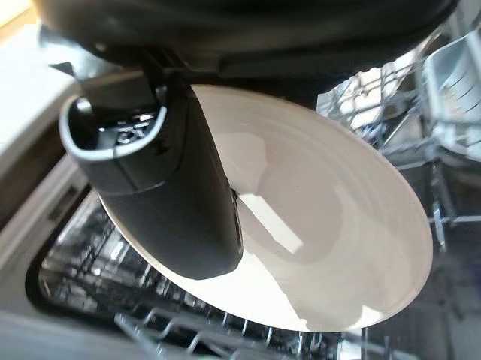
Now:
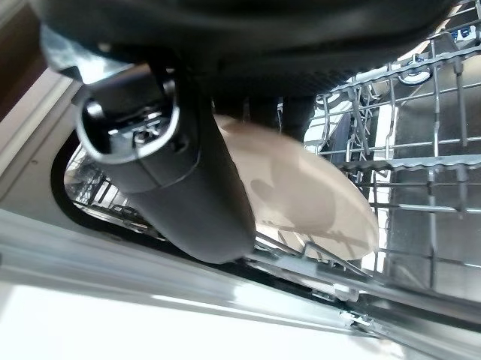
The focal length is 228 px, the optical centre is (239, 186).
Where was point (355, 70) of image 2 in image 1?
on the gripper
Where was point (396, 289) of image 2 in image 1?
out of view
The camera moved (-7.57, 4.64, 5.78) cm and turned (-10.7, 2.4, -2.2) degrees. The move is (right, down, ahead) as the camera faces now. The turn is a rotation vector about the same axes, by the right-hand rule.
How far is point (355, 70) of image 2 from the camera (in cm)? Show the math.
In image 1: it moves with the camera, so can't triangulate
Estimated depth ≈ 6.3 cm
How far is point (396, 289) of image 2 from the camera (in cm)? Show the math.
In image 1: out of view, so can't triangulate
Estimated depth ≈ 11.2 cm
